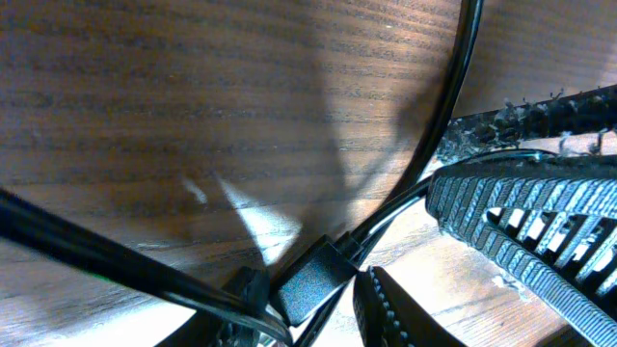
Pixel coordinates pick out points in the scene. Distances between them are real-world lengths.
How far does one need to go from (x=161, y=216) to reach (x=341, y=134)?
0.052m

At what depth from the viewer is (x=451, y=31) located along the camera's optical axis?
0.301 ft

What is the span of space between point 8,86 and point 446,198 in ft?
0.312

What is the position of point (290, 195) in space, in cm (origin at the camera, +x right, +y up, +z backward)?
(-0.6, -0.6, -9.0)

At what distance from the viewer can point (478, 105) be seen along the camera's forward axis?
111 mm

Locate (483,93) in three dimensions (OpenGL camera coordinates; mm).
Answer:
(61, 29, -110)

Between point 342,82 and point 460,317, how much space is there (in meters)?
0.172

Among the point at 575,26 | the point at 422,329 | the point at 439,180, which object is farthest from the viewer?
the point at 575,26

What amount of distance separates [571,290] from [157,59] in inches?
4.07

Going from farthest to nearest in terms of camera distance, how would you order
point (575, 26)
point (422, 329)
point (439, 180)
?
point (575, 26), point (439, 180), point (422, 329)

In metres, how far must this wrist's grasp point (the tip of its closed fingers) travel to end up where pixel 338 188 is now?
0.031

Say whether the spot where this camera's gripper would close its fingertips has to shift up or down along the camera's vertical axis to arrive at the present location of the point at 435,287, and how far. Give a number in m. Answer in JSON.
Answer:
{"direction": "down", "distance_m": 0.023}

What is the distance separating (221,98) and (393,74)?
0.161ft

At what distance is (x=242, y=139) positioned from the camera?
0.250 feet

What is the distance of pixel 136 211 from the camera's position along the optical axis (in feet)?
0.235

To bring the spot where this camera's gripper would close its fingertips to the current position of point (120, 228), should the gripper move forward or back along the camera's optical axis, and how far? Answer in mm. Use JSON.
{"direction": "back", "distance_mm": 24}

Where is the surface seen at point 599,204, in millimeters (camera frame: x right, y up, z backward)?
(58, -6, -63)

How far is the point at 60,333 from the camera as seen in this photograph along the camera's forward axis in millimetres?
76

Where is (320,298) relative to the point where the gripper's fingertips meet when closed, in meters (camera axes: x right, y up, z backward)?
(0.004, -0.007, -0.008)

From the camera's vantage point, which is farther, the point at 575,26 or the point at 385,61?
the point at 575,26

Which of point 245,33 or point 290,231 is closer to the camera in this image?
point 245,33

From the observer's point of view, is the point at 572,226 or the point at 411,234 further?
the point at 411,234

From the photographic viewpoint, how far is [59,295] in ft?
0.235

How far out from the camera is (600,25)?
12.5cm

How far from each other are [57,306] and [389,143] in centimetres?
9.8

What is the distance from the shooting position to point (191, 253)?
0.083 m

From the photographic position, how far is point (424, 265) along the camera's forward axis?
0.142 m
